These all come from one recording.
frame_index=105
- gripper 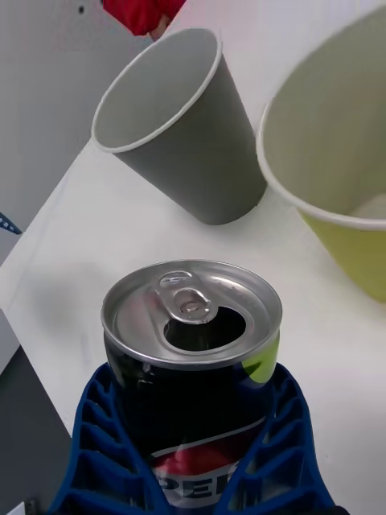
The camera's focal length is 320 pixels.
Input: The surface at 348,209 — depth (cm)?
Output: 39.9 cm
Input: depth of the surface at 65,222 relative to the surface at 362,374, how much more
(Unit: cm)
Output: 47.6 cm
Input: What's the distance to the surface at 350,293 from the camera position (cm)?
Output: 38.3 cm
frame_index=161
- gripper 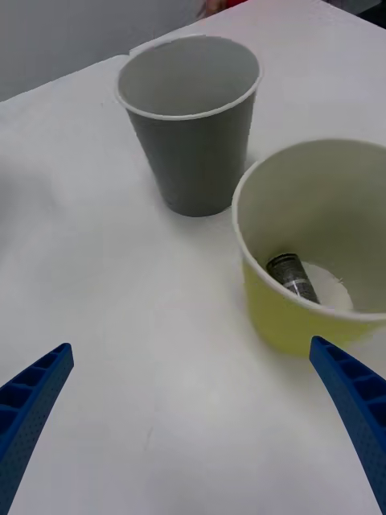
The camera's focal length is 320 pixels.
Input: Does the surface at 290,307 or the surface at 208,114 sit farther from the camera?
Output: the surface at 208,114
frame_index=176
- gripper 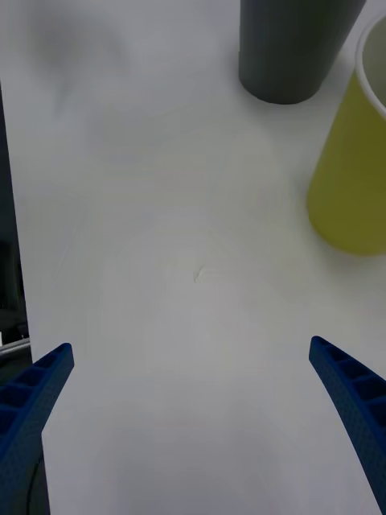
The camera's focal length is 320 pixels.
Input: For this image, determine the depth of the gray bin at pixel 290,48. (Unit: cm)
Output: 45.2 cm
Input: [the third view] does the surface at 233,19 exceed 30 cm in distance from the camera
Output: yes
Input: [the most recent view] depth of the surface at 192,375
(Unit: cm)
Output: 38.6 cm
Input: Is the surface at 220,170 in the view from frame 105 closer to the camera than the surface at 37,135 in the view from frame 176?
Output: yes
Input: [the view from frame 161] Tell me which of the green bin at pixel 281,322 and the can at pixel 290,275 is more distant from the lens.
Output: the can
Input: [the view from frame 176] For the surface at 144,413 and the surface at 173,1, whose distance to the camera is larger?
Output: the surface at 173,1
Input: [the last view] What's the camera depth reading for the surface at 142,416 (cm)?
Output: 36.7 cm
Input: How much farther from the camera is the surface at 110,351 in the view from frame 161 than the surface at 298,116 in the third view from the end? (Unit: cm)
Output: 17.6 cm
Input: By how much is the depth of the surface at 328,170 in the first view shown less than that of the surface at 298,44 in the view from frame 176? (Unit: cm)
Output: 10.0 cm
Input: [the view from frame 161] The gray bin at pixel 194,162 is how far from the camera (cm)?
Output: 44.7 cm
